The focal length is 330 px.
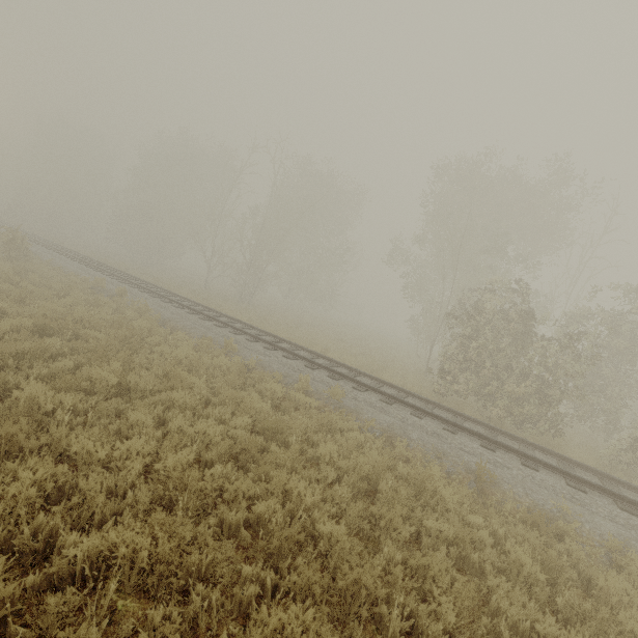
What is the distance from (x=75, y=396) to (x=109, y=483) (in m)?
2.75

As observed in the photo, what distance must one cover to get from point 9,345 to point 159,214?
33495 mm

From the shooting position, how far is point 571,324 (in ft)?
51.9

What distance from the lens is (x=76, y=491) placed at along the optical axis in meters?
3.96

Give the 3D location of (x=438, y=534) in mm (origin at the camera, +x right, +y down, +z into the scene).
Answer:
(1890, 3424, 5209)

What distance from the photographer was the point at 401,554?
15.0ft

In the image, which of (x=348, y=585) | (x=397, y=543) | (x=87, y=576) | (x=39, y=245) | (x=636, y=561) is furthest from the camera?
(x=39, y=245)

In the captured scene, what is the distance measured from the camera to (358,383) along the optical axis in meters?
11.3

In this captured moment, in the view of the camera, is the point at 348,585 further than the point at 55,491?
No

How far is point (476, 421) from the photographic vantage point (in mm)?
10747

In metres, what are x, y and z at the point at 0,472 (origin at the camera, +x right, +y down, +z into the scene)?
(-3.93, 1.90, 4.06)

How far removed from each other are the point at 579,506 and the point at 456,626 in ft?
17.9

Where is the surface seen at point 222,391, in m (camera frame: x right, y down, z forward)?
(-2.43, 1.84, 8.32)

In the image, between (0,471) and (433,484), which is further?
(433,484)

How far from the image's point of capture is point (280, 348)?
512 inches

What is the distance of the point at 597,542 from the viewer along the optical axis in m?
6.35

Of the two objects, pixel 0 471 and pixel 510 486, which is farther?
pixel 510 486

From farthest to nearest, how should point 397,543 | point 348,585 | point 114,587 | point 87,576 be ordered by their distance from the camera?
point 397,543
point 348,585
point 87,576
point 114,587

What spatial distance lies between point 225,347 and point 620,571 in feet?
36.1

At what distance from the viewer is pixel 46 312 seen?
31.8ft

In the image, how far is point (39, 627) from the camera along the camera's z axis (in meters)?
2.82
